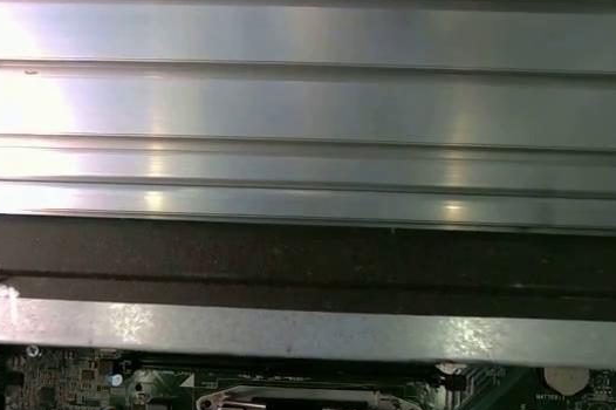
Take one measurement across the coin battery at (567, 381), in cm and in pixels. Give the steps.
Real span ≈ 1.9 cm
Opposite edges: (546, 381), (588, 381)
Span in the image = 588 - 546 = 42 px
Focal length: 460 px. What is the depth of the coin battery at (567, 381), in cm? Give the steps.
Distance = focal length × real span / span in the image = 460 × 1.9 / 42 = 20.8 cm
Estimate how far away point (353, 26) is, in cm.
23.7
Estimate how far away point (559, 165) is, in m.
0.23
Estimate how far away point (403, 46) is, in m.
0.24
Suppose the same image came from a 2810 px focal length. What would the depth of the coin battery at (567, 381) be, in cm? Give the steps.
Distance = focal length × real span / span in the image = 2810 × 1.9 / 42 = 127.1 cm
